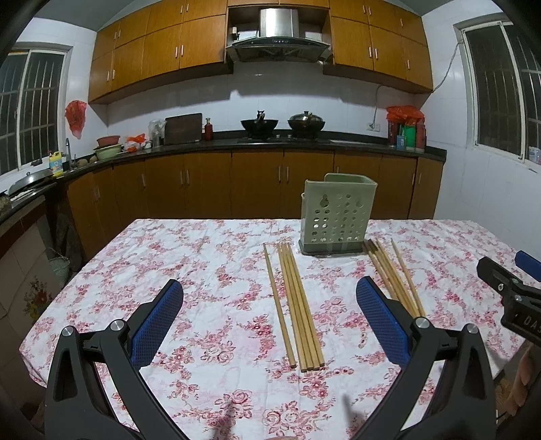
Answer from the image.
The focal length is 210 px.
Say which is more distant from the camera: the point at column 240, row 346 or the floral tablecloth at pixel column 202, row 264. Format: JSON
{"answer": "floral tablecloth at pixel column 202, row 264"}
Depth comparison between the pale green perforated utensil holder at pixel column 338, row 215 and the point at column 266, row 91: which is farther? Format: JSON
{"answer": "point at column 266, row 91"}
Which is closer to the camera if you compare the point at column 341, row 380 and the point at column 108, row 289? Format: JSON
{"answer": "point at column 341, row 380"}
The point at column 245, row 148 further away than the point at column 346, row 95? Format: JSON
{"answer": false}
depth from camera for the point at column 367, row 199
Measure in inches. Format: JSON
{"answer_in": 13.8}
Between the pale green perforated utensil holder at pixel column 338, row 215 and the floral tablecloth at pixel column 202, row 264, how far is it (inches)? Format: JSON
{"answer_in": 10.3}
